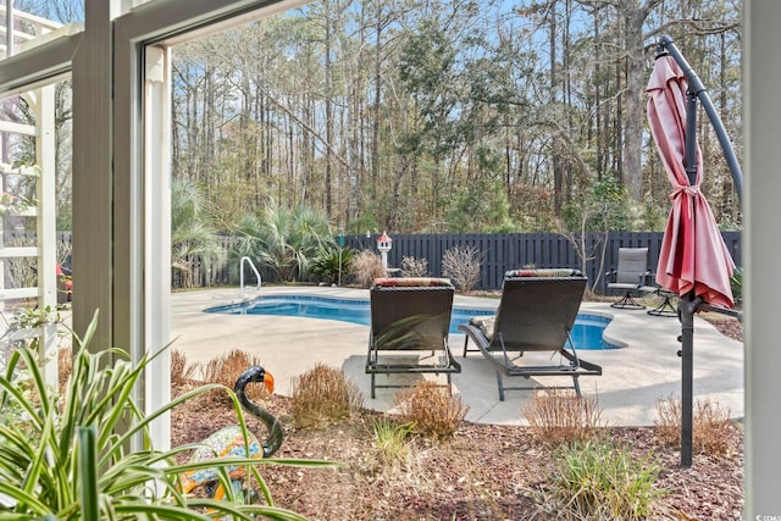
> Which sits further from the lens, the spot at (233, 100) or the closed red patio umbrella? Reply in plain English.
The spot at (233, 100), it's more distant.
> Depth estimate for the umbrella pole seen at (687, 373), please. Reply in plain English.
That's 3.45 m.
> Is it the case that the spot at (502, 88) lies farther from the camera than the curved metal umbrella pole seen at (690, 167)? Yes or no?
yes
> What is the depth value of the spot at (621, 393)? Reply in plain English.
I'd say 3.67 m.
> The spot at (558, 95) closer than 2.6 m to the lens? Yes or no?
no
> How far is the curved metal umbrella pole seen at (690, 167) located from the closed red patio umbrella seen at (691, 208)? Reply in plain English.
Looks like 0.23 m.
